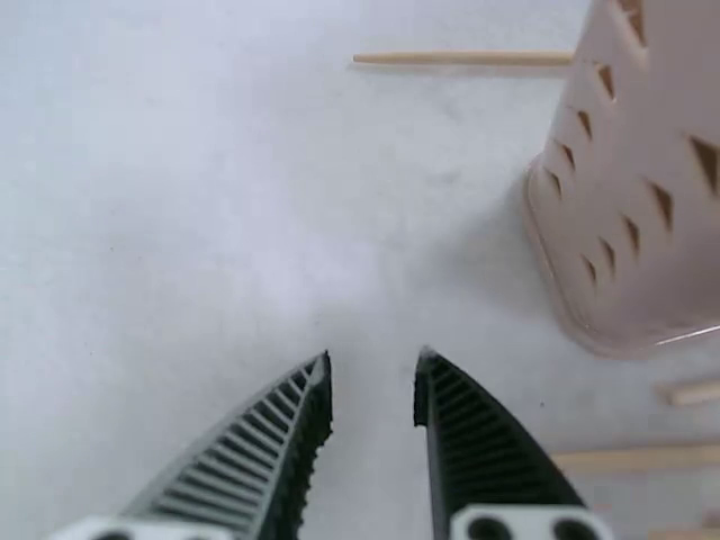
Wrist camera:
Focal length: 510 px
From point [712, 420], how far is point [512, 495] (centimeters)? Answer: About 12.3 centimeters, straight-line.
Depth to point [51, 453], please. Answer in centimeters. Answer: Somewhere near 18.2 centimeters.
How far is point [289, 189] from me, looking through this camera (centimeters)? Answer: Its depth is about 19.4 centimeters.
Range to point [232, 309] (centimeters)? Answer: Roughly 18.6 centimeters from the viewpoint.
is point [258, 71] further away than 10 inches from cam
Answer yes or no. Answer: No.
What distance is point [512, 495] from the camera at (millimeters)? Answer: It's roughly 77 millimeters from the lens.
